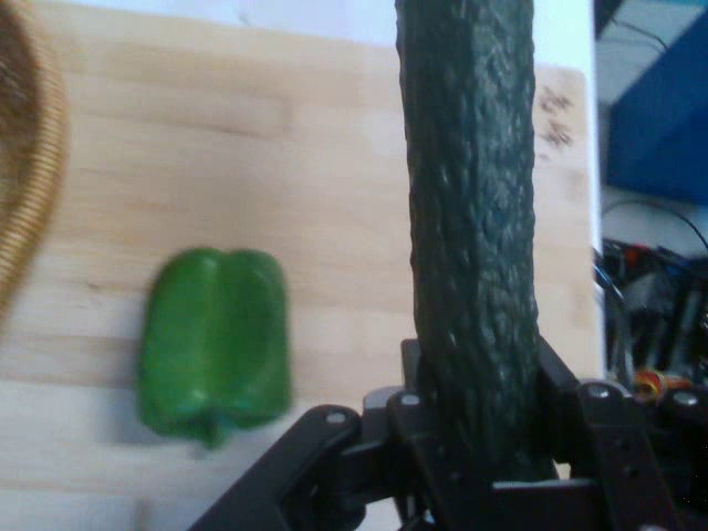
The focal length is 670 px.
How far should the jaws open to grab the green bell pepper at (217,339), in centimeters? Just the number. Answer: 6.0
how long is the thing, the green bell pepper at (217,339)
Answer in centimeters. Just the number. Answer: 8.7
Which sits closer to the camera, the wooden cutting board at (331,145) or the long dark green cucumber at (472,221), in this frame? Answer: long dark green cucumber
